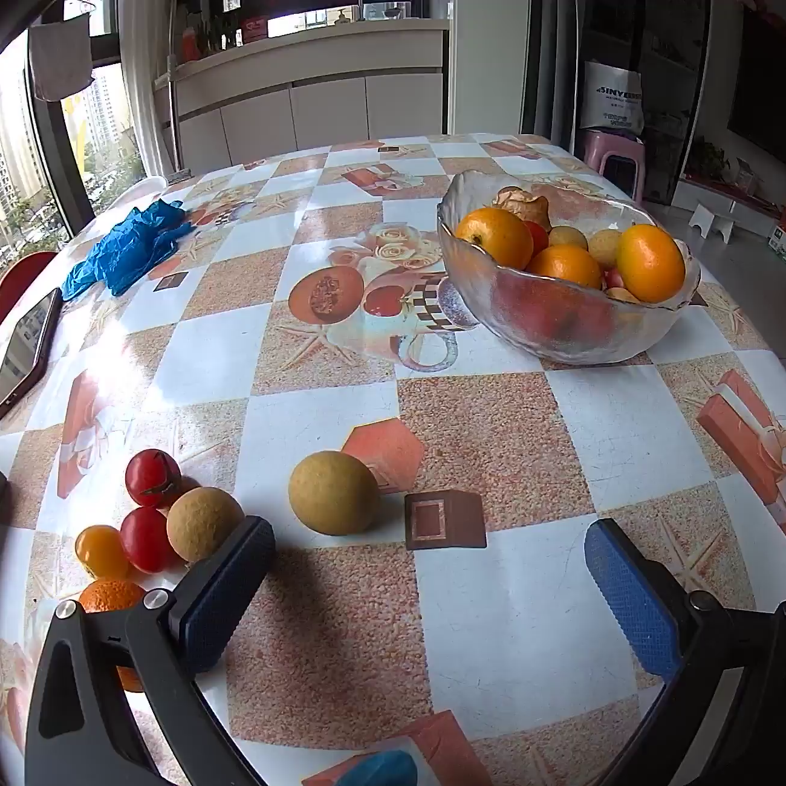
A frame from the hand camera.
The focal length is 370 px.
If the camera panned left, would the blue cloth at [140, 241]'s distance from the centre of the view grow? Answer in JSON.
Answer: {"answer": "no"}
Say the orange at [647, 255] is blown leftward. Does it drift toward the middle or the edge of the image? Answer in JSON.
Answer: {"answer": "the middle"}
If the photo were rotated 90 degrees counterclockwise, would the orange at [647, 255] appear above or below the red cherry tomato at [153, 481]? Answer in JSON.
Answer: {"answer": "above"}
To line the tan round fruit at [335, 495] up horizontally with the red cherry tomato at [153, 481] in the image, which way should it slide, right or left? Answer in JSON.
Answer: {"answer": "left"}
